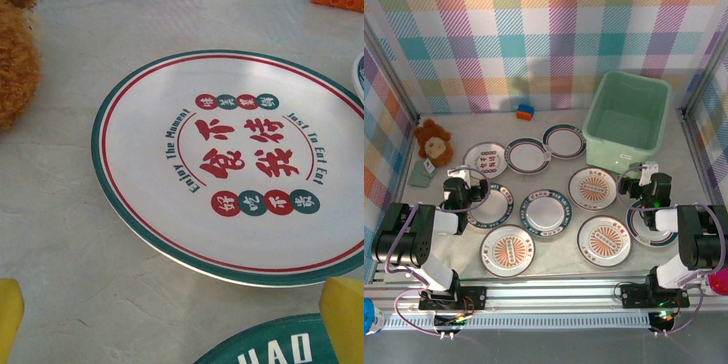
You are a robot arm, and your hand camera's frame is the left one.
Input: How far to the left or right of where the gripper is pointing is the teal-rimmed plate seen at column 249, row 162?
A: left 49 millimetres B: right 49 millimetres
Output: B
